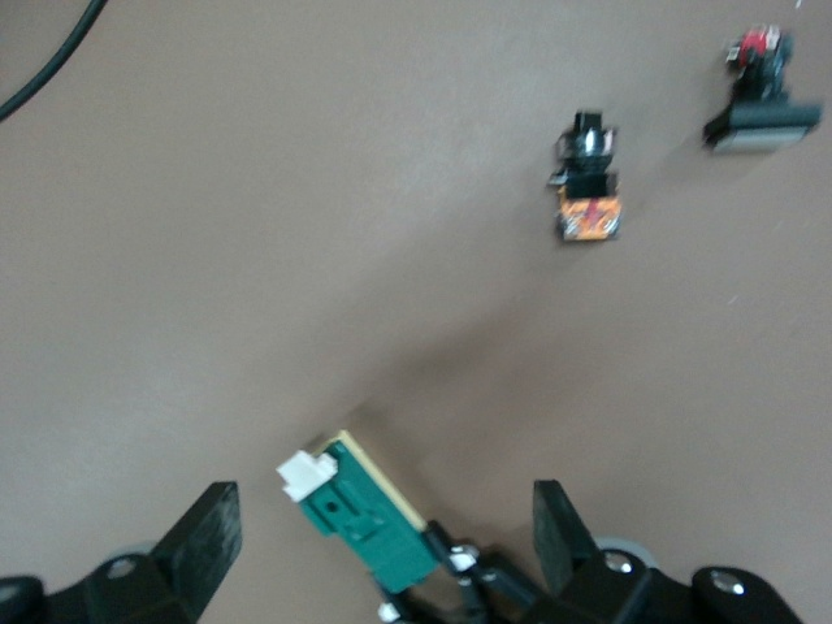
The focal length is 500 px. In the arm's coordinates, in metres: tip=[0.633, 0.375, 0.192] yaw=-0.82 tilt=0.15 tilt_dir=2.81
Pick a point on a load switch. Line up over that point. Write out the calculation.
Load switch: pixel (358, 514)
Going straight down, the gripper lands at: (438, 345)
Offset right in the picture: about -0.051 m
Offset up in the picture: about -0.109 m
Picture right, in the arm's axes = (cos(yaw), sin(yaw)) = (cos(-0.82), sin(-0.82)) = (0.682, -0.731)
Picture up, in the arm's axes = (-sin(yaw), cos(yaw)) = (0.731, 0.682)
Move = offset right * picture right + offset up * picture up = -0.051 * (0.682, -0.731) + (-0.109) * (0.731, 0.682) = (-0.114, -0.037) m
Target = tip + move = (0.633, 0.375) + (-0.114, -0.037) = (0.519, 0.338) m
Length of the move = sqrt((-0.114)^2 + (-0.037)^2) = 0.120 m
Lined up before the move (within 0.02 m)? 0.120 >= 0.02, so no
